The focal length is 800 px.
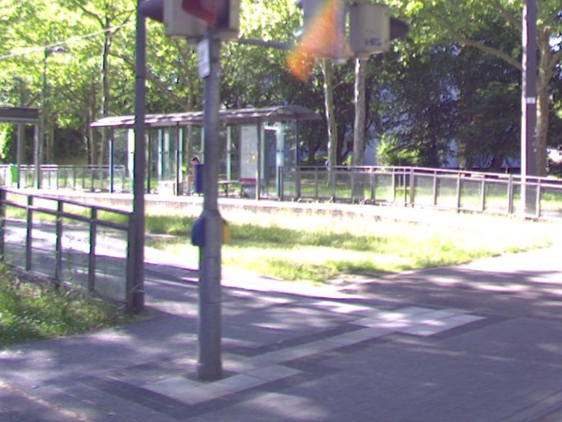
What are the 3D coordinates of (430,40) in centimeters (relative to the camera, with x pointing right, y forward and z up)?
(677, 3538, 744)

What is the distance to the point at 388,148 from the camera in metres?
45.2

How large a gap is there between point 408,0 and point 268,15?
11.3m

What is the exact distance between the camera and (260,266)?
34.6ft

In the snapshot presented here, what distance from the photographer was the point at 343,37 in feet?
19.8

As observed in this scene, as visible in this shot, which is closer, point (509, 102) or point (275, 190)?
point (275, 190)

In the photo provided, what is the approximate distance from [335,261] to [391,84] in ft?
109

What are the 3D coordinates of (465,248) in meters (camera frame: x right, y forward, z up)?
(2.72, 11.61, -0.55)

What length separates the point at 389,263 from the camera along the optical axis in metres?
10.7

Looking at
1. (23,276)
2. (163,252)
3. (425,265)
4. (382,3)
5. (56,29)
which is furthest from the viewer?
(56,29)

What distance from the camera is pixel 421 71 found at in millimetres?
44871

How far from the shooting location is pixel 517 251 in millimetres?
11903

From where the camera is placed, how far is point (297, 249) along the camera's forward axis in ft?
40.2

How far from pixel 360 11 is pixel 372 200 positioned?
1420 centimetres

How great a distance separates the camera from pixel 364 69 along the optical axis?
21.0 m

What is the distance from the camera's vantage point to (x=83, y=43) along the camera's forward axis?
4852 cm

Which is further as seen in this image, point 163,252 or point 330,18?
point 163,252

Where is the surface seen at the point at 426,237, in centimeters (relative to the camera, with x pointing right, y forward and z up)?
(256, 1390, -46)

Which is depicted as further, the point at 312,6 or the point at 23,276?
the point at 23,276

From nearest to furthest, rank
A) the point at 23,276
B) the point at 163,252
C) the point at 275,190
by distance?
1. the point at 23,276
2. the point at 163,252
3. the point at 275,190

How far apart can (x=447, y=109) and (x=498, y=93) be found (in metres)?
6.27

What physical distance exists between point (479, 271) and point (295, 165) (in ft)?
46.0

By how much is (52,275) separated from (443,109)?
39.7 meters
